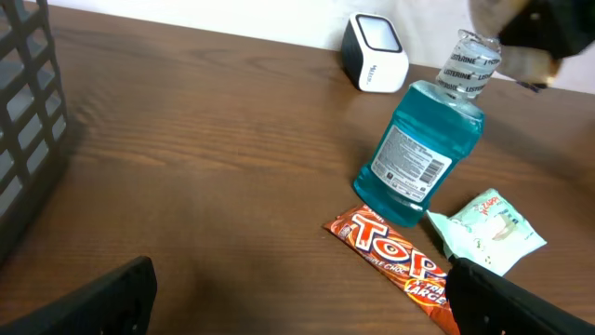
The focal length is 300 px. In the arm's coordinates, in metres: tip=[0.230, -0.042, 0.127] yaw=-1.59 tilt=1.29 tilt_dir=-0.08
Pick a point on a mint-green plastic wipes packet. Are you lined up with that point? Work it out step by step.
Mint-green plastic wipes packet: at (488, 234)
Where the gripper would land if lowered straight down: below the picture
Error right in the picture ≈ 0.214 m
Error up in the picture ≈ 0.125 m
Picture right, in the arm's axes = (cos(yaw), sin(yaw)) = (cos(-1.59), sin(-1.59)) = (-0.019, -1.000)
Picture up, in the arm's axes = (-sin(yaw), cos(yaw)) = (1.000, -0.019)
Move = error right × picture right + error up × picture up = 0.214 × (-0.019, -1.000) + 0.125 × (1.000, -0.019) = (0.121, -0.216) m
Goal = tip + move = (0.230, -0.042) + (0.121, -0.216) = (0.351, -0.258) m
Length of the move = √(0.121² + (-0.216)²) = 0.248 m
Lined up (within 0.02 m)? 0.248 ≥ 0.02, so no
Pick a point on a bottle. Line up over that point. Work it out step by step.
Bottle: at (434, 129)
Where the gripper would land if lowered straight down: below the picture
Error right in the picture ≈ 0.116 m
Error up in the picture ≈ 0.152 m
Picture right, in the arm's axes = (cos(yaw), sin(yaw)) = (cos(-1.59), sin(-1.59)) = (-0.019, -1.000)
Picture up, in the arm's axes = (-sin(yaw), cos(yaw)) = (1.000, -0.019)
Move = error right × picture right + error up × picture up = 0.116 × (-0.019, -1.000) + 0.152 × (1.000, -0.019) = (0.150, -0.119) m
Goal = tip + move = (0.230, -0.042) + (0.150, -0.119) = (0.380, -0.161) m
Length of the move = √(0.150² + (-0.119)²) = 0.191 m
Already lined up (within 0.02 m)? 0.191 ≥ 0.02, so no
